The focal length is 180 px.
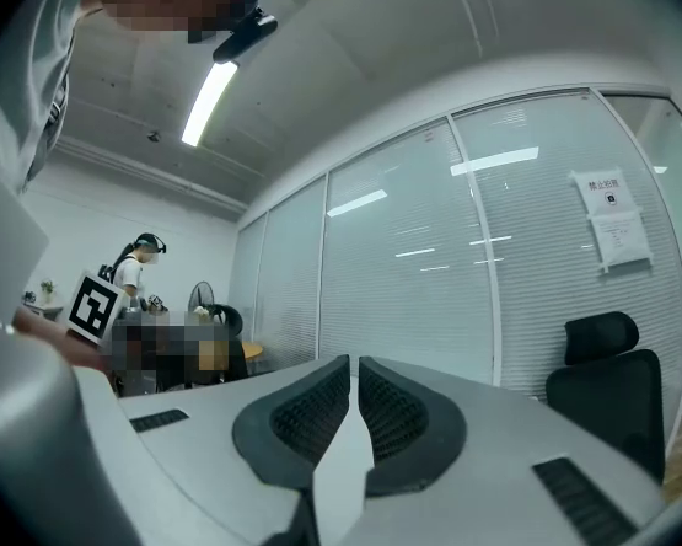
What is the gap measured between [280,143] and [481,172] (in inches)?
129.91

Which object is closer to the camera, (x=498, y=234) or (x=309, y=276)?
(x=498, y=234)

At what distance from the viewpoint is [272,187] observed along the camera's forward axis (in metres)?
2.695

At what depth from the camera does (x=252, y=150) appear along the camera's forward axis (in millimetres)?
3005

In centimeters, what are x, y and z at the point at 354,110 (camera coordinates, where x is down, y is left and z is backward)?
(-193.7, -13.9, -175.4)

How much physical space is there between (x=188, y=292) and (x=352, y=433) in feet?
11.562

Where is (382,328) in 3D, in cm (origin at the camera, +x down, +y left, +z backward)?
(34.7, -25.4, -110.8)

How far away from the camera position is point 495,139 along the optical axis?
0.774 m

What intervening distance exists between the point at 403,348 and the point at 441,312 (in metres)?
0.299

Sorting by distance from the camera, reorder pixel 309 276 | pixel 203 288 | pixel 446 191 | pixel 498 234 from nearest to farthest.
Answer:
pixel 498 234 < pixel 446 191 < pixel 309 276 < pixel 203 288

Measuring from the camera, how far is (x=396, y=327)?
105.2cm

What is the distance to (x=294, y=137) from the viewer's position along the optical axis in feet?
8.643

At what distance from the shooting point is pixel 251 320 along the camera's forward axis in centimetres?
236.6

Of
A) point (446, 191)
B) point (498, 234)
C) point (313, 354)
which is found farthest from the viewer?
point (313, 354)

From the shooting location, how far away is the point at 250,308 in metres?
2.449

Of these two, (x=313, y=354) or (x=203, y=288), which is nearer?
(x=313, y=354)

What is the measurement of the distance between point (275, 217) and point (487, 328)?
2522mm

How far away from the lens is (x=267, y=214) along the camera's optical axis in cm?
257.3

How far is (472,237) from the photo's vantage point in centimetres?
84.1

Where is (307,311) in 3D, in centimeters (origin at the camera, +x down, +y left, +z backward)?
(34.2, 29.3, -162.1)

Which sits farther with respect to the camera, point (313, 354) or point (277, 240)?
point (277, 240)

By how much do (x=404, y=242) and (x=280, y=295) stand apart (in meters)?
1.414

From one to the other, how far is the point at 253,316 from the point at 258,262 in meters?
0.738
